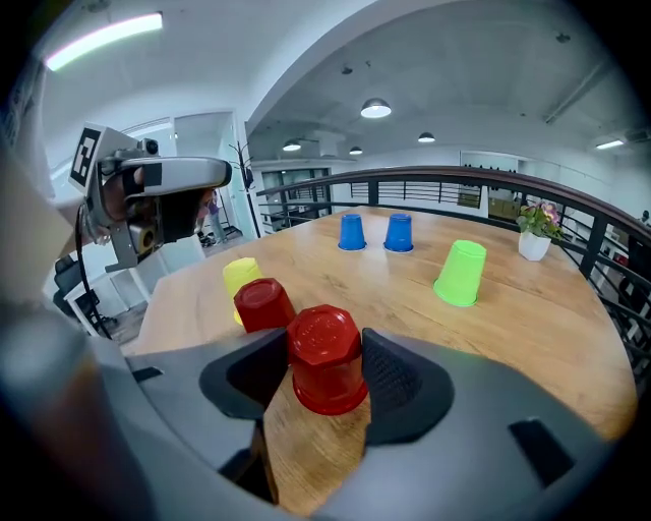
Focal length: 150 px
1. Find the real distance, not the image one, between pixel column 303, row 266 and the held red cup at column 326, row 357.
258 mm.
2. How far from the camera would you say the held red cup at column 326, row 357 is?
76 mm.
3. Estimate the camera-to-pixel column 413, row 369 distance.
47 mm.
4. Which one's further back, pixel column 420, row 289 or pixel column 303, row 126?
Pixel column 303, row 126.
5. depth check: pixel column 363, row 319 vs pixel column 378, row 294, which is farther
Pixel column 378, row 294.
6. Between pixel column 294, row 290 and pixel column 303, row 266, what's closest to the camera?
Pixel column 294, row 290.
